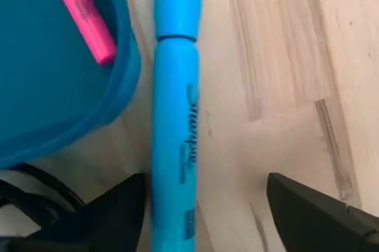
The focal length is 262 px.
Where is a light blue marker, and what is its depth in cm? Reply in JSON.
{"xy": [176, 156], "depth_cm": 8.6}
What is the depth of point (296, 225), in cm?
8.4
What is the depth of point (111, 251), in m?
0.070
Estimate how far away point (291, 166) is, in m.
0.109
